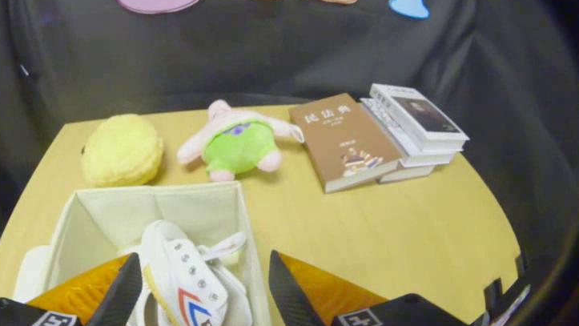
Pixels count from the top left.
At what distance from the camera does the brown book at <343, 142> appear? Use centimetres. About 56.5 cm
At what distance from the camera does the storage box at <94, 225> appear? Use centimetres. About 24.7 cm
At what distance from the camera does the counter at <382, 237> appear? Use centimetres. About 45.7 cm
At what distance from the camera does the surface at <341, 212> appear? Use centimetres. About 48.9 cm
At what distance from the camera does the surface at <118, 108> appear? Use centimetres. About 72.8 cm
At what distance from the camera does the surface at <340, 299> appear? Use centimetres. About 9.8 cm
